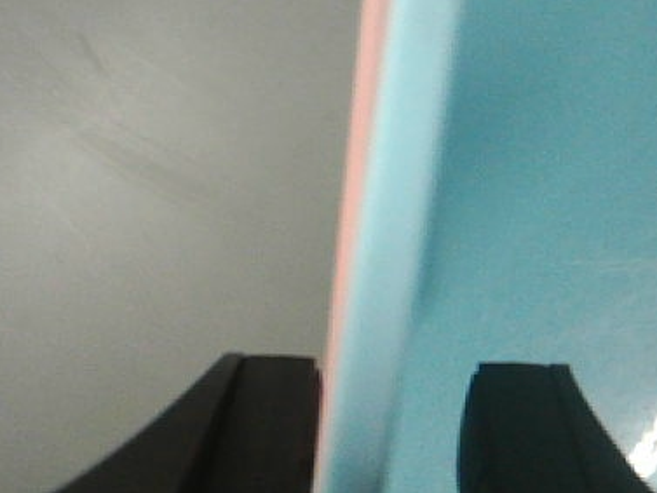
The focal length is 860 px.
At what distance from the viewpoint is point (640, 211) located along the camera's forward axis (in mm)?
218

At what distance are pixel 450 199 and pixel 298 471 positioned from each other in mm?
153

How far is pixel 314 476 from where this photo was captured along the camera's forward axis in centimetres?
9.3

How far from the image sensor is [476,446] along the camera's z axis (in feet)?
0.33

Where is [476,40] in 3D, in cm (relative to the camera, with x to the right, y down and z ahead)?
(4.0, -5.5, 22.8)

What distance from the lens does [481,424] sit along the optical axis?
0.328 feet

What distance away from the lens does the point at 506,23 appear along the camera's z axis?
0.23 meters

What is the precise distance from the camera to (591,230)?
0.22m

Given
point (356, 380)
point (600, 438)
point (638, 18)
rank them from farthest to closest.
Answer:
1. point (638, 18)
2. point (356, 380)
3. point (600, 438)

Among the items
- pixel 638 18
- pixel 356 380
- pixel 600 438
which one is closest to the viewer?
pixel 600 438

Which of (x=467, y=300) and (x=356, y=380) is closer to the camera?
(x=356, y=380)

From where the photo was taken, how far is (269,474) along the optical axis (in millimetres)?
92

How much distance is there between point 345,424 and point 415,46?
6.48 inches

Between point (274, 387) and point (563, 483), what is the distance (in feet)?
0.12

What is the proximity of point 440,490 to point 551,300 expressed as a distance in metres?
0.06

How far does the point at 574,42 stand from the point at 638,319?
74 mm

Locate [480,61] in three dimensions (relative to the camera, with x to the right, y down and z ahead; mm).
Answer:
(41, -50, 229)

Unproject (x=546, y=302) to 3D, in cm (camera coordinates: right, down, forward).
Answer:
(5.8, 1.5, 22.5)

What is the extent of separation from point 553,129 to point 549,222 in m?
0.03

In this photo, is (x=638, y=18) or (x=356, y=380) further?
(x=638, y=18)

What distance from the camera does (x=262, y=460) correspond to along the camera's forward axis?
9.4 centimetres

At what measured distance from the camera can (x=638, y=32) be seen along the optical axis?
21.7 centimetres
